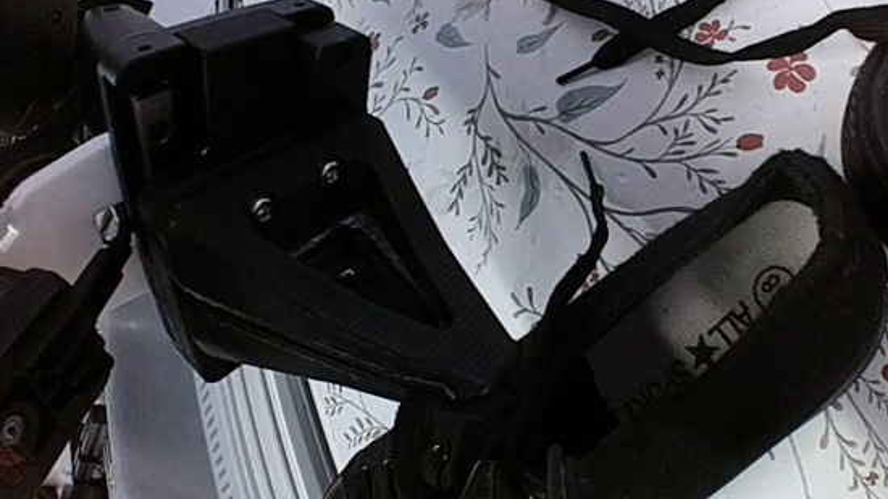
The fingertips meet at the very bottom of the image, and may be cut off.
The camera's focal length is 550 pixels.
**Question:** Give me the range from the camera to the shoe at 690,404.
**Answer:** 11.3 cm

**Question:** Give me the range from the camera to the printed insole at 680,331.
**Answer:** 15.4 cm

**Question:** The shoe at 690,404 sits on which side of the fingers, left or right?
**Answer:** right

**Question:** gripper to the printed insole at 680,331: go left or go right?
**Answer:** right

